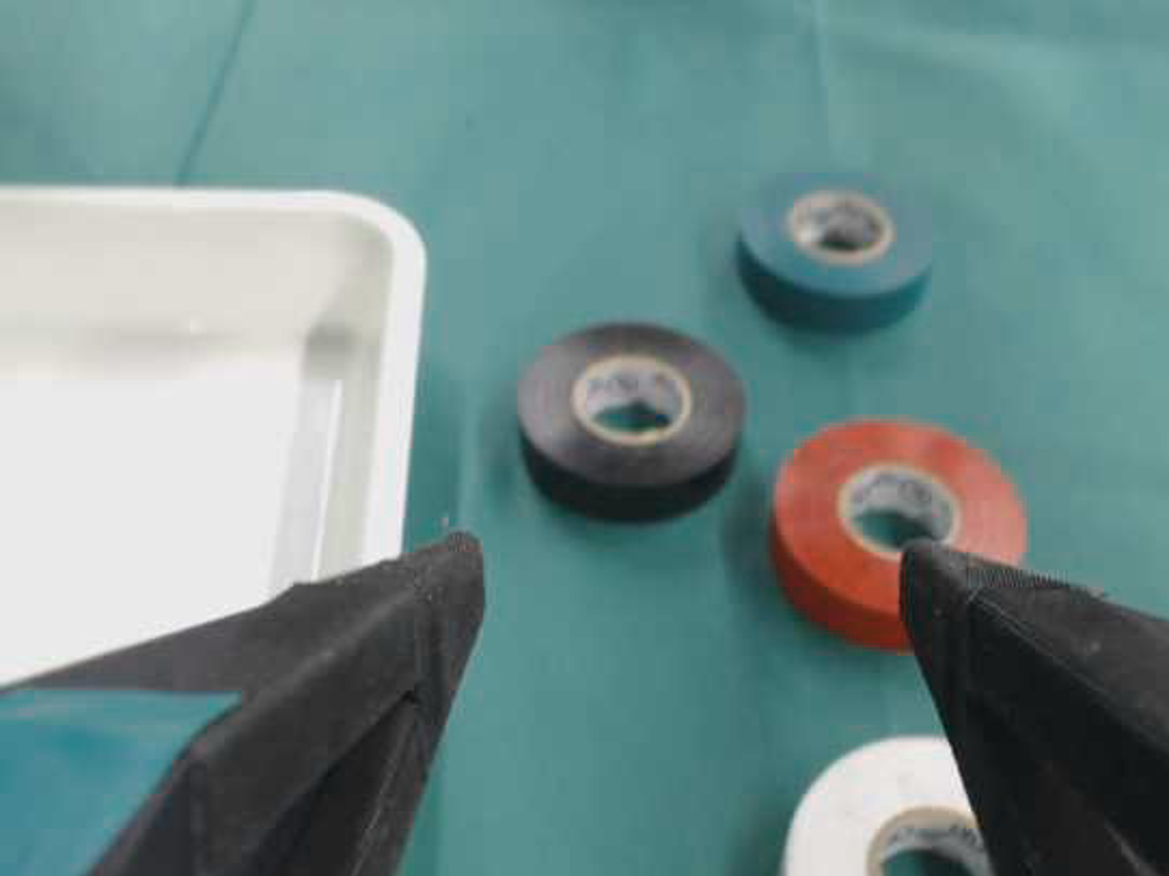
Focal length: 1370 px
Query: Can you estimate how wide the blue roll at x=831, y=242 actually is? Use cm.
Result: 6.8cm
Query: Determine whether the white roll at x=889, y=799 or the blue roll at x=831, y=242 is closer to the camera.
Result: The white roll
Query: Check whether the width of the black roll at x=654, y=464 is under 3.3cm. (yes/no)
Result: No
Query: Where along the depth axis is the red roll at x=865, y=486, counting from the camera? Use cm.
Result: 41.4cm
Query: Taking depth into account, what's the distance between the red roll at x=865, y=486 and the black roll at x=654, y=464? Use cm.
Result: 6.4cm
